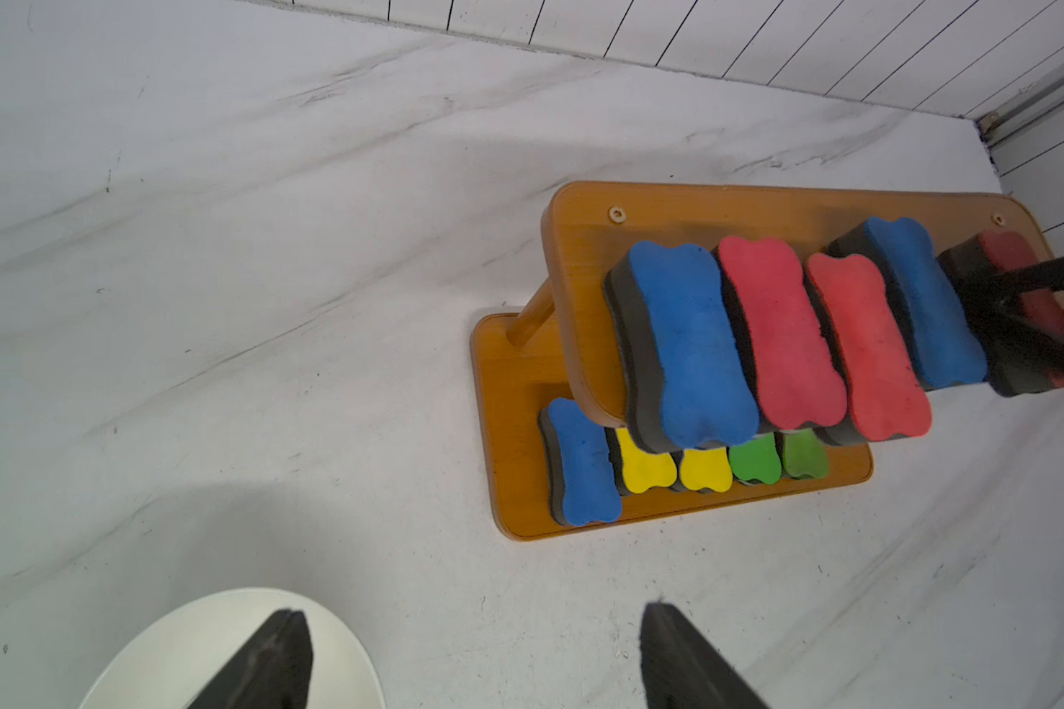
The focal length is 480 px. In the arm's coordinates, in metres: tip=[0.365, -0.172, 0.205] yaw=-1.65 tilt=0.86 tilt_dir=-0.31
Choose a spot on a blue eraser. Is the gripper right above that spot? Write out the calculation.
Blue eraser: pixel (583, 497)
Where the gripper would land: (373, 574)
Error right in the image: about 0.113 m
Error up in the image: about 0.038 m
Image right, in the arm's axes = (cos(yaw), sin(yaw)) = (cos(-1.65), sin(-1.65)) = (-0.079, -0.997)
Image up, in the arm's axes = (-sin(yaw), cos(yaw)) = (0.997, -0.079)
Move = error right * image right + error up * image up = 0.113 * (-0.079, -0.997) + 0.038 * (0.997, -0.079) = (0.029, -0.116) m
New position = tip + move = (0.365, -0.172) + (0.029, -0.116) = (0.394, -0.288) m
Distance to move = sqrt(0.029^2 + (-0.116)^2) = 0.120 m
Lined up (within 0.02 m)? 0.120 >= 0.02, so no
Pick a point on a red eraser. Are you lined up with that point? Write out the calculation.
Red eraser: pixel (799, 386)
Where the gripper would land: (373, 574)
Error right in the image: about 0.128 m
Error up in the image: about 0.062 m
Image right, in the arm's axes = (cos(yaw), sin(yaw)) = (cos(-1.65), sin(-1.65)) = (-0.079, -0.997)
Image up, in the arm's axes = (-sin(yaw), cos(yaw)) = (0.997, -0.079)
Move = error right * image right + error up * image up = 0.128 * (-0.079, -0.997) + 0.062 * (0.997, -0.079) = (0.052, -0.133) m
New position = tip + move = (0.365, -0.172) + (0.052, -0.133) = (0.417, -0.305) m
Distance to move = sqrt(0.052^2 + (-0.133)^2) = 0.143 m
Lined up (within 0.02 m)? 0.143 >= 0.02, so no
